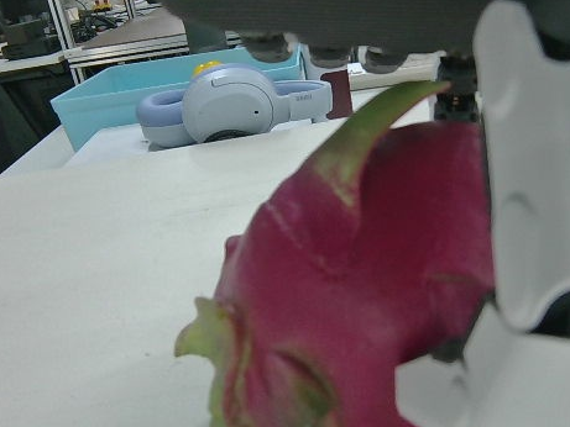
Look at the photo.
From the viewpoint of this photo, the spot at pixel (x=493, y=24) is 3 in away.
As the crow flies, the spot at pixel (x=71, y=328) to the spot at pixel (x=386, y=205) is 9 in.
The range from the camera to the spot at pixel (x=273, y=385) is 5 in.
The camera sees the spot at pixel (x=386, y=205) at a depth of 5 in.
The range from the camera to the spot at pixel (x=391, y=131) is 5 in.
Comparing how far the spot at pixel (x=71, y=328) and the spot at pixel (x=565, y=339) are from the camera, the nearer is the spot at pixel (x=565, y=339).
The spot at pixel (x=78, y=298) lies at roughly 13 in from the camera.
